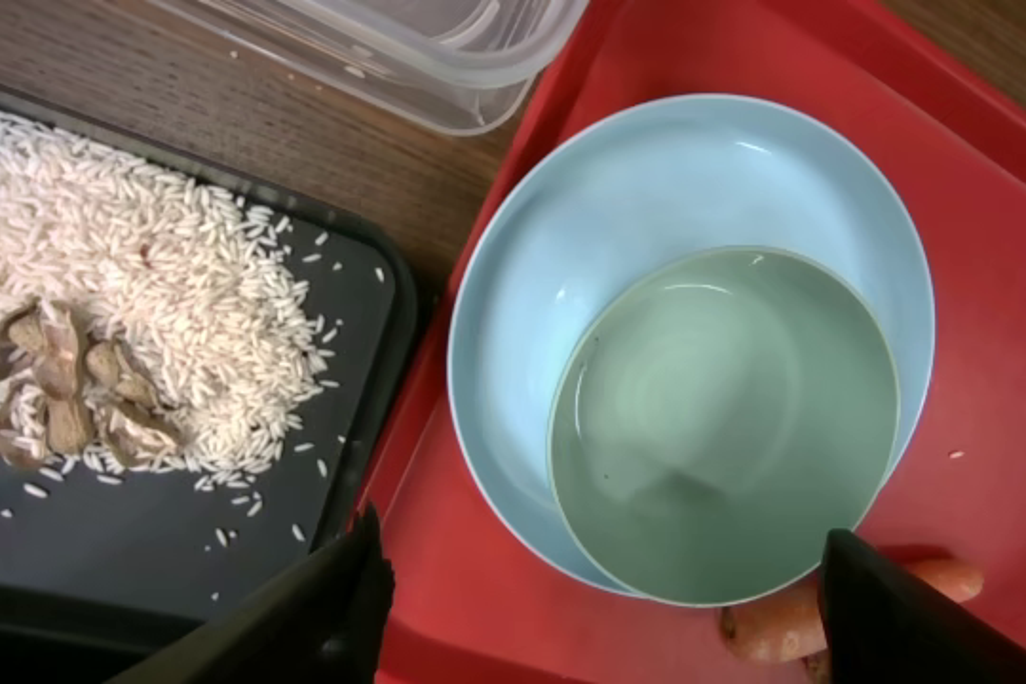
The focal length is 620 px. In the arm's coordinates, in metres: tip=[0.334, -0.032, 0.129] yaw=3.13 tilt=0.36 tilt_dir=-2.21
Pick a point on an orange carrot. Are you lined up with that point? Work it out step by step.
Orange carrot: at (770, 627)
Going straight down, the gripper lands at: (524, 374)
Gap right in the picture ≈ 0.090 m
Gap up in the picture ≈ -0.097 m
Picture right, in the arm's axes = (cos(yaw), sin(yaw)) = (cos(3.13), sin(3.13)) = (-1.000, 0.012)
Picture up, in the arm's axes = (-sin(yaw), cos(yaw)) = (-0.012, -1.000)
Move = gap right · picture right + gap up · picture up = 0.090 · (-1.000, 0.012) + (-0.097) · (-0.012, -1.000) = (-0.089, 0.098) m
Goal = tip + move = (0.334, -0.032) + (-0.089, 0.098) = (0.245, 0.066) m
Distance to move = √((-0.089)² + 0.098²) = 0.132 m
Lined up (within 0.02 m)? 0.132 ≥ 0.02, so no
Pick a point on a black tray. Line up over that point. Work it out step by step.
Black tray: at (116, 567)
Going straight down, the gripper lands at: (524, 374)
Gap right in the picture ≈ -0.140 m
Gap up in the picture ≈ -0.064 m
Picture right, in the arm's axes = (cos(yaw), sin(yaw)) = (cos(3.13), sin(3.13)) = (-1.000, 0.012)
Picture up, in the arm's axes = (-sin(yaw), cos(yaw)) = (-0.012, -1.000)
Move = gap right · picture right + gap up · picture up = -0.140 · (-1.000, 0.012) + (-0.064) · (-0.012, -1.000) = (0.141, 0.062) m
Goal = tip + move = (0.334, -0.032) + (0.141, 0.062) = (0.475, 0.030) m
Distance to move = √(0.141² + 0.062²) = 0.154 m
Lined up before the move (within 0.02 m)? 0.154 ≥ 0.02, so no
